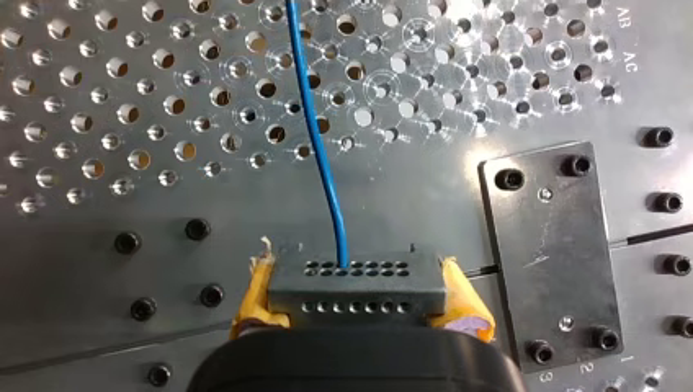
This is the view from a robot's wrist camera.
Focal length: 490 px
Operator: What's the z-distance of the spot at (407, 209) from the camera, in mm?
Robot: 223 mm.
Operator: please estimate depth for the dark connector at (360, 275)
I need it in mm.
Robot: 115 mm.
Operator: Is it the spot at (437, 116) or the spot at (461, 351) that's farther from the camera?
Robot: The spot at (437, 116).
Operator: What's the spatial distance between the black plate at (554, 252) and the dark connector at (360, 275), in mm?
Robot: 142 mm.
Operator: Find the distance between the spot at (46, 239) and the camera. I need it in mm.
Robot: 215 mm.
Operator: For the log: distance between the spot at (677, 281) and the spot at (437, 116), in mm?
Robot: 138 mm.
Operator: Tell me how far into the scene the black plate at (554, 252) sits, measured from the camera. I need it in mm.
Robot: 224 mm.
Operator: distance from camera to the spot at (25, 255), in mm?
Robot: 215 mm.
